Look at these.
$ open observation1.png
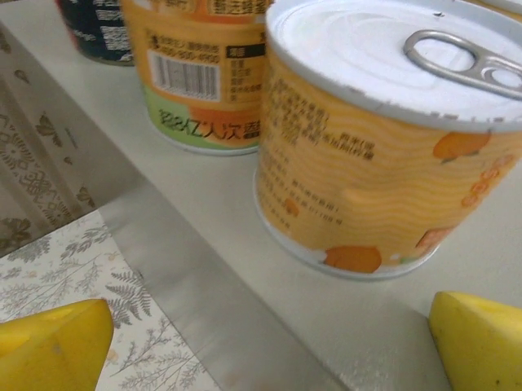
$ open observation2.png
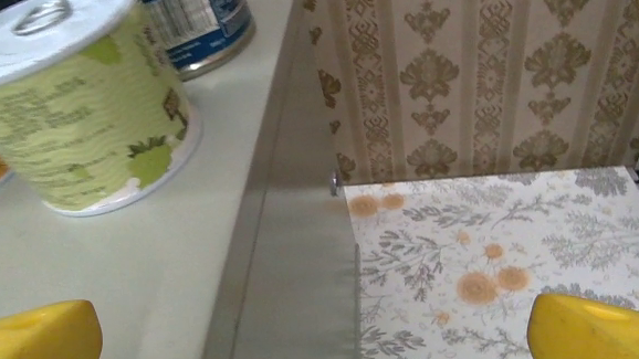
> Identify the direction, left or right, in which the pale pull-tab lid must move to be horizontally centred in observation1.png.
left
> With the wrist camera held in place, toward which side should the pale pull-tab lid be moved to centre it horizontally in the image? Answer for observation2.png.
right
